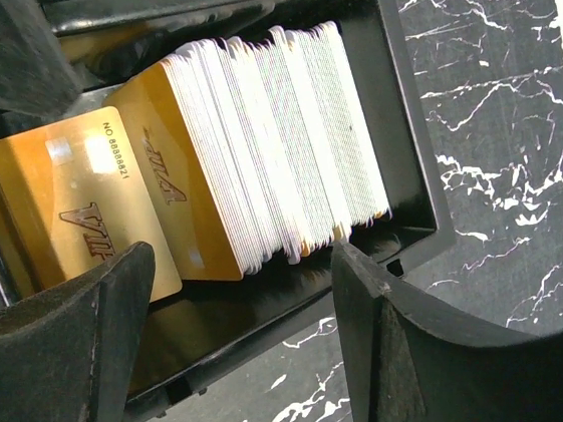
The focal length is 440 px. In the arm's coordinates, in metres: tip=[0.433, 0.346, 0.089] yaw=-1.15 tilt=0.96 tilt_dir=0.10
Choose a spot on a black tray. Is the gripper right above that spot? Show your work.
Black tray: at (216, 325)
Spot straight below the gripper: (224, 247)
Offset right in the image ~ -0.006 m
Offset up in the image ~ -0.027 m
Image right, in the arm's axes = (cos(yaw), sin(yaw)) = (cos(-1.15), sin(-1.15)) = (0.408, -0.913)
Image up, in the arm's axes = (-sin(yaw), cos(yaw)) = (0.913, 0.408)
Move = offset right * image right + offset up * image up = -0.006 * (0.408, -0.913) + (-0.027) * (0.913, 0.408) = (-0.027, -0.006) m
New position = tip + move = (0.433, 0.346) + (-0.027, -0.006) = (0.406, 0.340) m
Distance to move = sqrt((-0.027)**2 + (-0.006)**2) = 0.028 m
Lined up (within 0.02 m)? 0.028 >= 0.02, so no
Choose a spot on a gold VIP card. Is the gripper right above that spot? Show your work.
Gold VIP card: at (65, 165)
Spot straight below the gripper: (224, 247)
Offset right in the image ~ -0.055 m
Offset up in the image ~ 0.032 m
Image right, in the arm's axes = (cos(yaw), sin(yaw)) = (cos(-1.15), sin(-1.15)) = (0.408, -0.913)
Image up, in the arm's axes = (-sin(yaw), cos(yaw)) = (0.913, 0.408)
Move = offset right * image right + offset up * image up = -0.055 * (0.408, -0.913) + 0.032 * (0.913, 0.408) = (0.007, 0.063) m
New position = tip + move = (0.433, 0.346) + (0.007, 0.063) = (0.440, 0.409) m
Distance to move = sqrt(0.007**2 + 0.063**2) = 0.063 m
Lined up (within 0.02 m)? 0.063 >= 0.02, so no
